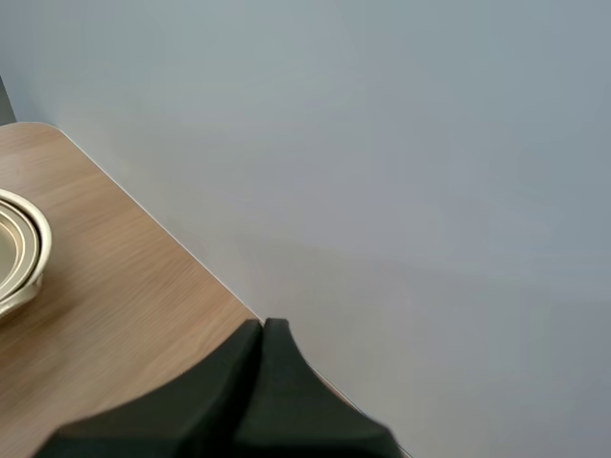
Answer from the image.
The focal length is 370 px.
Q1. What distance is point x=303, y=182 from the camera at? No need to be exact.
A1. 311 millimeters

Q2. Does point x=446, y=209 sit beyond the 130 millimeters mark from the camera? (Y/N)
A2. Y

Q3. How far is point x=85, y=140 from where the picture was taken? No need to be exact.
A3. 542 millimeters

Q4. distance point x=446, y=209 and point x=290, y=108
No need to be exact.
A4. 135 millimeters

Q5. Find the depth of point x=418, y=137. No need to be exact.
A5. 231 millimeters

